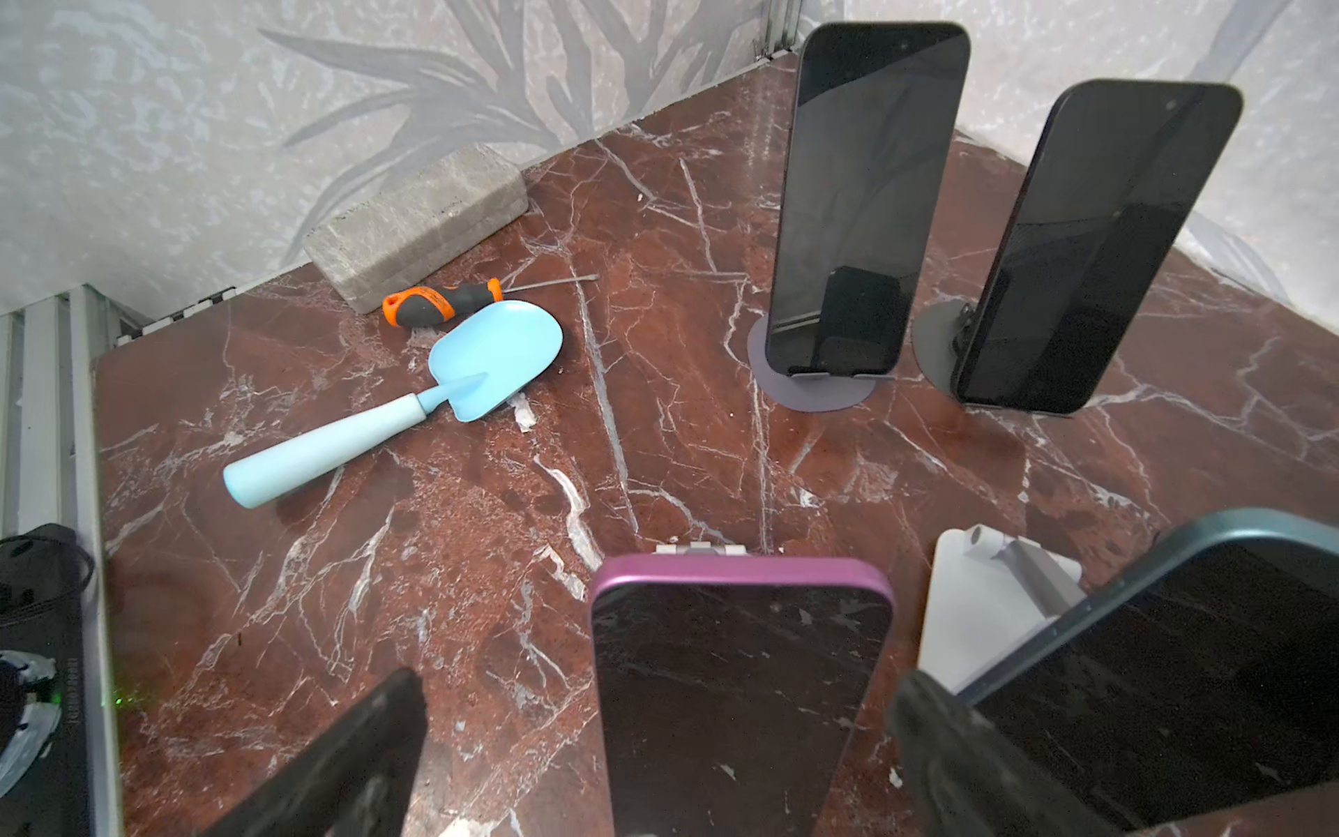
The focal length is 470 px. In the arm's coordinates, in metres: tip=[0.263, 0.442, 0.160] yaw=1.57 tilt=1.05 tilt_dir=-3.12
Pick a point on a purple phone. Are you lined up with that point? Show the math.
Purple phone: at (740, 688)
Spot straight below the gripper: (653, 705)
Error right in the picture ≈ 0.022 m
Error up in the picture ≈ 0.003 m
Picture right, in the arm's axes = (cos(yaw), sin(yaw)) = (cos(1.57), sin(1.57)) = (0.001, 1.000)
Picture up, in the arm's axes = (-sin(yaw), cos(yaw)) = (-1.000, 0.001)
Move = error right × picture right + error up × picture up = 0.022 × (0.001, 1.000) + 0.003 × (-1.000, 0.001) = (-0.003, 0.022) m
Target = tip + move = (0.263, 0.442) + (-0.003, 0.022) = (0.260, 0.464) m
Distance to move = √((-0.003)² + 0.022²) = 0.022 m
Lined up (within 0.02 m)? 0.022 ≥ 0.02, so no
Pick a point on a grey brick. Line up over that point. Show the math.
Grey brick: at (420, 224)
Spot straight below the gripper: (653, 705)
Error right in the picture ≈ -0.172 m
Error up in the picture ≈ 0.298 m
Picture right, in the arm's axes = (cos(yaw), sin(yaw)) = (cos(1.57), sin(1.57)) = (0.001, 1.000)
Picture up, in the arm's axes = (-sin(yaw), cos(yaw)) = (-1.000, 0.001)
Move = error right × picture right + error up × picture up = -0.172 × (0.001, 1.000) + 0.298 × (-1.000, 0.001) = (-0.298, -0.172) m
Target = tip + move = (0.263, 0.442) + (-0.298, -0.172) = (-0.035, 0.270) m
Distance to move = √((-0.298)² + (-0.172)²) = 0.344 m
Already lined up (within 0.02 m)? 0.344 ≥ 0.02, so no
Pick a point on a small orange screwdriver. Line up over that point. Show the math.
Small orange screwdriver: at (441, 301)
Spot straight below the gripper: (653, 705)
Error right in the picture ≈ -0.149 m
Error up in the picture ≈ 0.239 m
Picture right, in the arm's axes = (cos(yaw), sin(yaw)) = (cos(1.57), sin(1.57)) = (0.001, 1.000)
Picture up, in the arm's axes = (-sin(yaw), cos(yaw)) = (-1.000, 0.001)
Move = error right × picture right + error up × picture up = -0.149 × (0.001, 1.000) + 0.239 × (-1.000, 0.001) = (-0.239, -0.149) m
Target = tip + move = (0.263, 0.442) + (-0.239, -0.149) = (0.024, 0.293) m
Distance to move = √((-0.239)² + (-0.149)²) = 0.282 m
Already lined up (within 0.02 m)? 0.282 ≥ 0.02, so no
